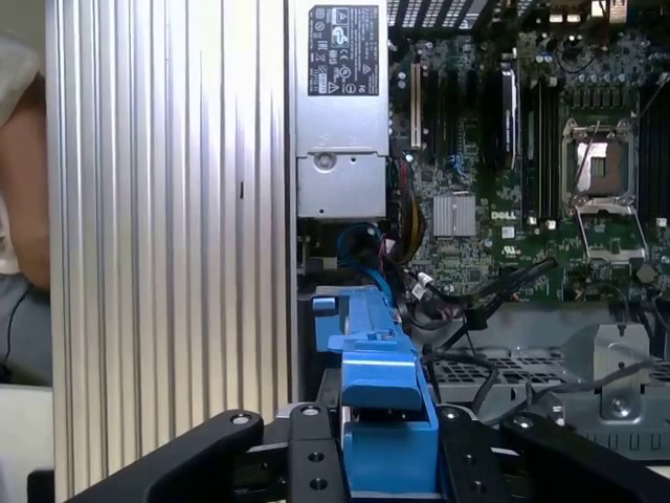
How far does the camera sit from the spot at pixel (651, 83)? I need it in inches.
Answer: 16.9
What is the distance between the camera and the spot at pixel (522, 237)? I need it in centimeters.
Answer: 43.7
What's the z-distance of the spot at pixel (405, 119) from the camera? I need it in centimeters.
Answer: 42.8
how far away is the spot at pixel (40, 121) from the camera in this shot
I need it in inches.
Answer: 19.4
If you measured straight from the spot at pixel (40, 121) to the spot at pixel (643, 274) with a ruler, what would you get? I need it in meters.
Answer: 0.708
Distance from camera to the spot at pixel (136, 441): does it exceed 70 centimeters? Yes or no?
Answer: No
